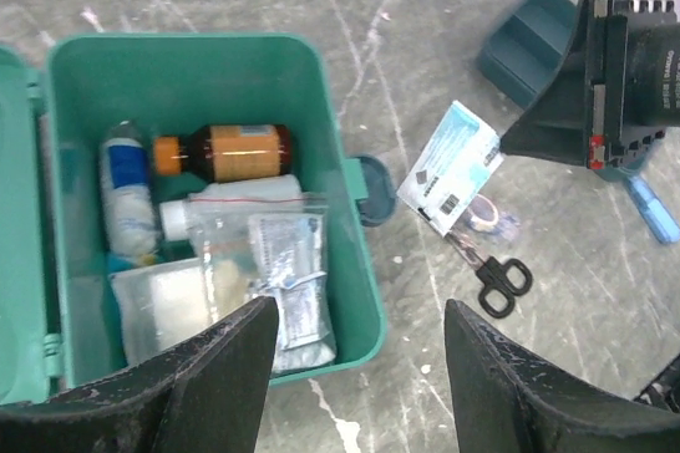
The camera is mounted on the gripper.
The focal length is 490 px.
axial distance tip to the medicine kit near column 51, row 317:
4 cm
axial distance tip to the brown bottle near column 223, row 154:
20 cm
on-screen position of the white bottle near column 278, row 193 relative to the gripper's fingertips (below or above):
above
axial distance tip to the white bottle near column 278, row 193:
18 cm
